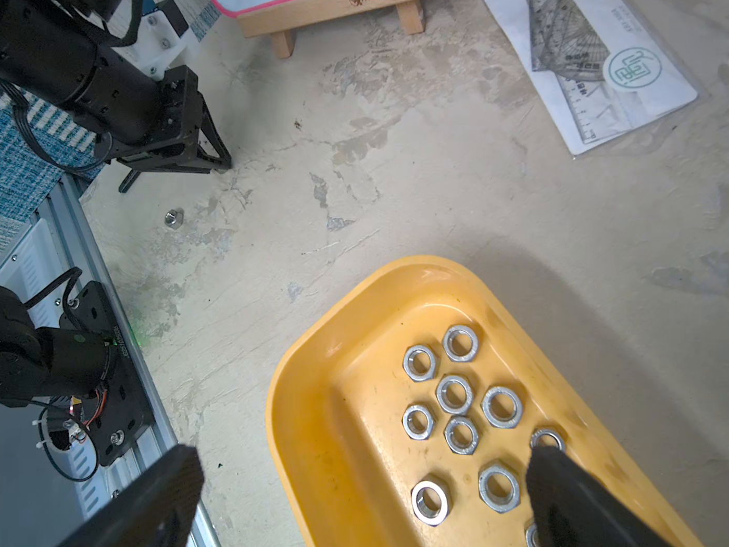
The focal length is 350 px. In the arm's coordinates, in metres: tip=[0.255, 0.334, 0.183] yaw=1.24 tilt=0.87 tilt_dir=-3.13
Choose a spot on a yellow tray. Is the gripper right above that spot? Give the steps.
Yellow tray: at (350, 463)
Going straight down, the gripper lands at: (452, 430)
Offset right in the picture ≈ -0.076 m
Offset up in the picture ≈ -0.024 m
Picture right, in the arm's axes = (cos(yaw), sin(yaw)) = (cos(1.24), sin(1.24)) = (0.325, 0.946)
Picture up, in the arm's axes = (-sin(yaw), cos(yaw)) = (-0.946, 0.325)
Move = offset right × picture right + offset up × picture up = -0.076 × (0.325, 0.946) + (-0.024) × (-0.946, 0.325) = (-0.002, -0.080) m
New position = tip + move = (0.255, 0.334) + (-0.002, -0.080) = (0.253, 0.254) m
Length of the move = √((-0.002)² + (-0.080)²) = 0.080 m
Lined up (within 0.02 m)? 0.080 ≥ 0.02, so no
